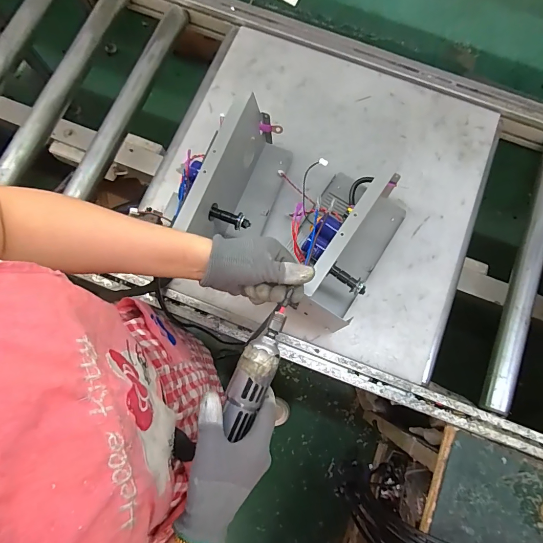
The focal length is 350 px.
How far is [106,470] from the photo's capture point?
241 mm

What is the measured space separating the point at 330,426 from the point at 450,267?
858 mm

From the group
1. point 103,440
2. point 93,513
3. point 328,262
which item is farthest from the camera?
point 328,262

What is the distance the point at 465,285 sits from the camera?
0.856 m

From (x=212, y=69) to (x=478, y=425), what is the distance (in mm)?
879

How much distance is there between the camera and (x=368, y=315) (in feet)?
2.094

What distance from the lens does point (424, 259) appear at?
654mm

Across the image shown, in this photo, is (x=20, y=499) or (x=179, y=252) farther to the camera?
(x=179, y=252)

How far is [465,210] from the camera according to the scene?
67.6 cm

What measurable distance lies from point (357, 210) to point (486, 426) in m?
0.440

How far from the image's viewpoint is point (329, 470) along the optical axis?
1.227 meters

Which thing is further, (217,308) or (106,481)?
(217,308)

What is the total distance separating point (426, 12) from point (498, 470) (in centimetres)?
95.6

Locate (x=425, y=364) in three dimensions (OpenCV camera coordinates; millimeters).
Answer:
(278, 168, 612)

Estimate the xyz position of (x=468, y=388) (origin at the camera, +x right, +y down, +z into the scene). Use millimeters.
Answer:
(456, 270, 776)

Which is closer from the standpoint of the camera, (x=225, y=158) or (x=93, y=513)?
(x=93, y=513)

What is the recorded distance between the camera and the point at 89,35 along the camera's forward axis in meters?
0.836

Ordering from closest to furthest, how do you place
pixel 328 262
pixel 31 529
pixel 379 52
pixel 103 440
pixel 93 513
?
pixel 31 529 < pixel 93 513 < pixel 103 440 < pixel 328 262 < pixel 379 52

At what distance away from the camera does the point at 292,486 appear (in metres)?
1.222

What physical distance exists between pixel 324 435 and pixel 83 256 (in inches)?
45.45

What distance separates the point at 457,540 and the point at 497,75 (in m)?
0.904

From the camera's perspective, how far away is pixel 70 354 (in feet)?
0.839

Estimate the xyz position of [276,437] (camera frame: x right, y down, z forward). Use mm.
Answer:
(25, 609, 1265)
